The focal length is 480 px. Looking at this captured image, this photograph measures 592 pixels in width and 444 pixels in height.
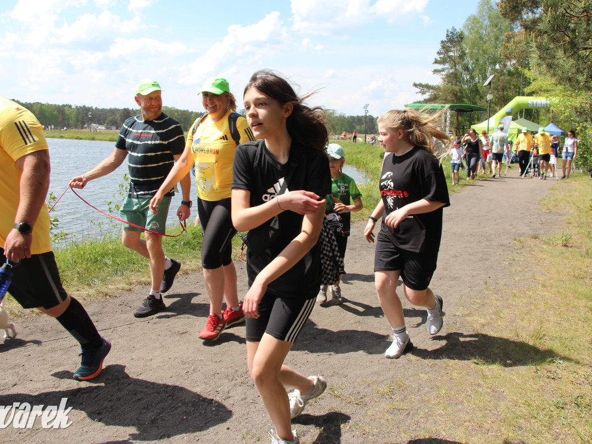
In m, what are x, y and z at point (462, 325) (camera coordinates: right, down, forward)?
(1.58, 0.99, 4.55)

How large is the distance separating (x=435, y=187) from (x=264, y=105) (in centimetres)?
177

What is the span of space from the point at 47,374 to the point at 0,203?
1356 mm

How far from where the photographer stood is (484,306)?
5.05 meters

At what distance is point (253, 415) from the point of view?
3.07m

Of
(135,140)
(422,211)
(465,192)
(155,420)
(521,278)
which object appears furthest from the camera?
(465,192)

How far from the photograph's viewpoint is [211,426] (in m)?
2.96

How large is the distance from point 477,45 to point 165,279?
61.9m

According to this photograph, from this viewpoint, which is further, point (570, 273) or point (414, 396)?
point (570, 273)

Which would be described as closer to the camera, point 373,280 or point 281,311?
point 281,311

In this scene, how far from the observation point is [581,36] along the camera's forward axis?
628 centimetres

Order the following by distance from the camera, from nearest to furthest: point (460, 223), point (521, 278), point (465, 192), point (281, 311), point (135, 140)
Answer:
point (281, 311), point (135, 140), point (521, 278), point (460, 223), point (465, 192)

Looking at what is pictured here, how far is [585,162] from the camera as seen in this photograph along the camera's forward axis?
1935 cm

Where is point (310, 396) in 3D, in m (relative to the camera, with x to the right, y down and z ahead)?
(0.09, 1.07, 2.95)

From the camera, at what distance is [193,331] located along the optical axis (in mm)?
4463

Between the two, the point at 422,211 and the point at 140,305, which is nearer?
the point at 422,211

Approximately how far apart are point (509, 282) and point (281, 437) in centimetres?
427

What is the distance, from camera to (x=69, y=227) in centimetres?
1037

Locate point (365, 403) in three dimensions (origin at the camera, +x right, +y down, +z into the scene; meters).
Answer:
(0.46, 1.21, 3.19)

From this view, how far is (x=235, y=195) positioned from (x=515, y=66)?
5945 cm

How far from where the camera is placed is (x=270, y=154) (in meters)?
2.50

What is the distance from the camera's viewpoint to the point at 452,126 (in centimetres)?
3816

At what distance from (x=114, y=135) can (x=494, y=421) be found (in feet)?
240
